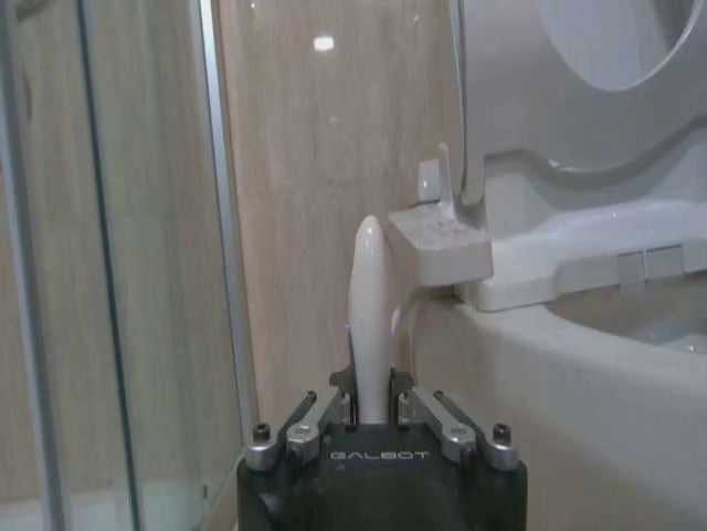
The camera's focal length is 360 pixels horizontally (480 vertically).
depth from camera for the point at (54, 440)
about 12.9 inches
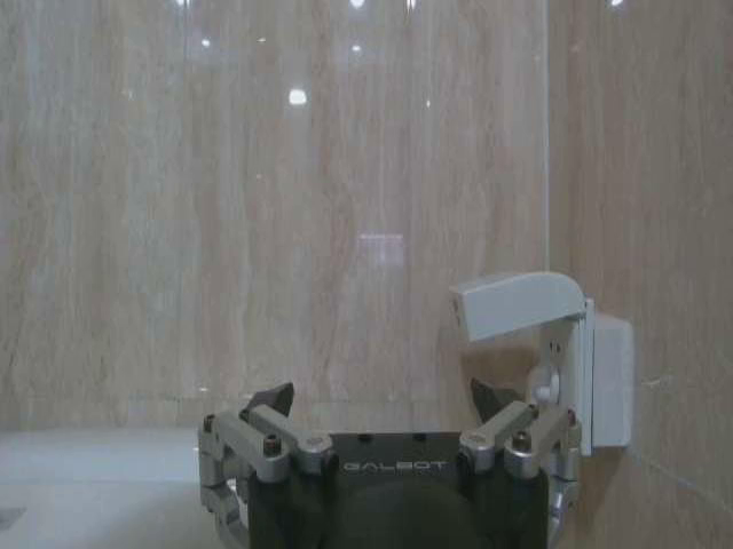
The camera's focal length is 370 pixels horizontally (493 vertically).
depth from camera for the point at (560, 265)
about 17.3 inches
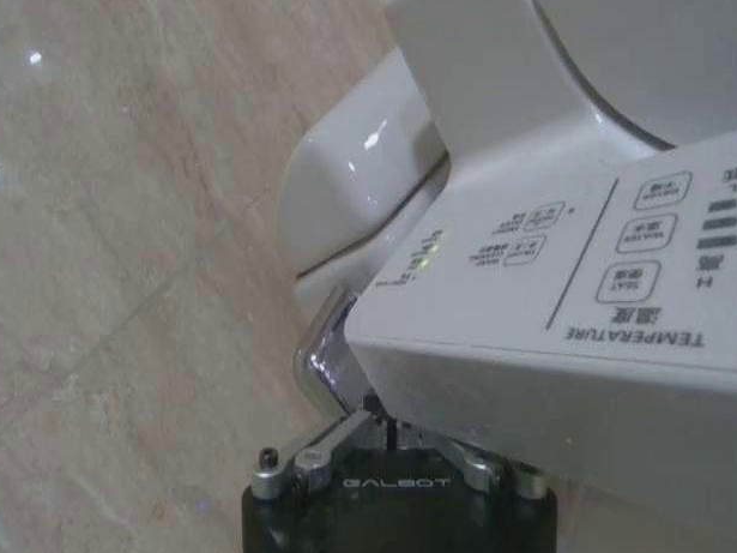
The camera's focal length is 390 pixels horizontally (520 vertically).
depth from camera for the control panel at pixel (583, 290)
about 4.1 inches
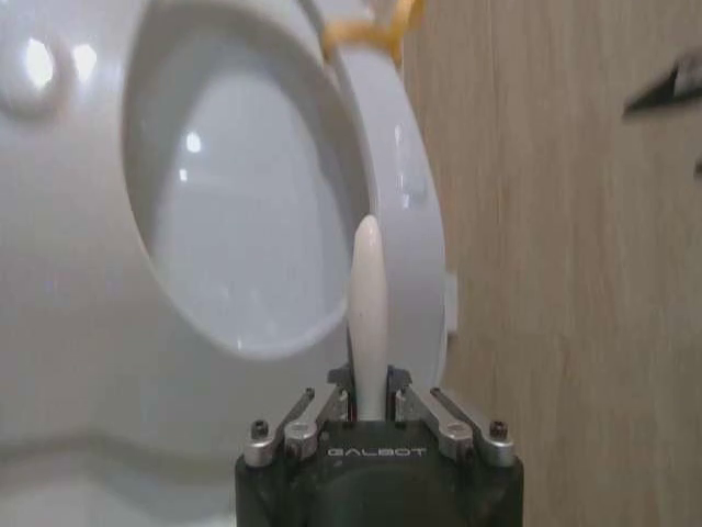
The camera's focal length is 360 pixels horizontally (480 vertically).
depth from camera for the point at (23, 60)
about 7.7 inches
